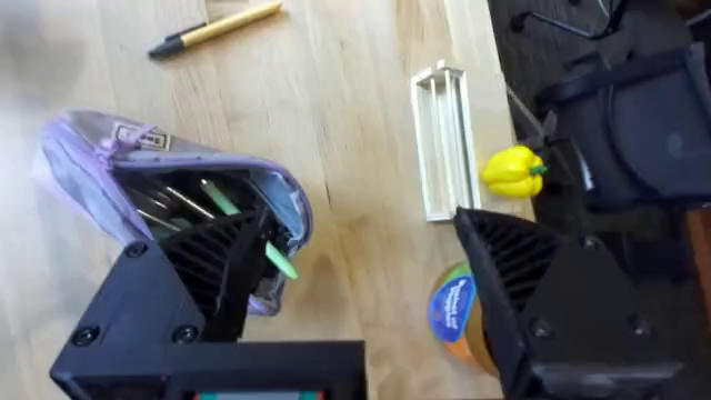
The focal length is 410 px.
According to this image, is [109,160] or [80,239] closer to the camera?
[109,160]

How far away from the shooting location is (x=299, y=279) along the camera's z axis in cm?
41.6

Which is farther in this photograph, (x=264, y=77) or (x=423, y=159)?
(x=423, y=159)

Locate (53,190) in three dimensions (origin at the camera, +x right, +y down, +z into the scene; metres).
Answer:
(-0.244, -0.003, 0.324)

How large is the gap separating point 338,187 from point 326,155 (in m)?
0.038

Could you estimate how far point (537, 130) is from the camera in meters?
1.361

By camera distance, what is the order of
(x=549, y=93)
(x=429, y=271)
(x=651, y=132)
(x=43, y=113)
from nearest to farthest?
(x=43, y=113)
(x=429, y=271)
(x=651, y=132)
(x=549, y=93)

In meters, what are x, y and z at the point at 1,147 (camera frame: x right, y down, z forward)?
(-0.284, -0.037, 0.321)

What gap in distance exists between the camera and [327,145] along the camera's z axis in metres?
0.454

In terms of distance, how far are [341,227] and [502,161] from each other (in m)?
0.192

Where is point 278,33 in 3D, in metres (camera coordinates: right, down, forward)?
(-0.089, -0.176, 0.444)

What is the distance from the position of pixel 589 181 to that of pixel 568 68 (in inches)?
24.75

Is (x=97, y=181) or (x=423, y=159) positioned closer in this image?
(x=97, y=181)

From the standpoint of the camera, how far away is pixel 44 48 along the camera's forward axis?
13.43 inches

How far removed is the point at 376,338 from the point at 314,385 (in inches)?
14.45

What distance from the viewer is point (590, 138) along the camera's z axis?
4.171 feet

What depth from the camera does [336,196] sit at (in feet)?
1.476

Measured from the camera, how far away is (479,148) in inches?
18.98

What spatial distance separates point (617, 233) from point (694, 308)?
1480mm

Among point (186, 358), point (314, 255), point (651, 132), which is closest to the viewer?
point (186, 358)

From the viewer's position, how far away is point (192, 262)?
0.150m

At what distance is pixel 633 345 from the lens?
0.107 m

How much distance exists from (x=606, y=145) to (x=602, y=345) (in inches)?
52.45
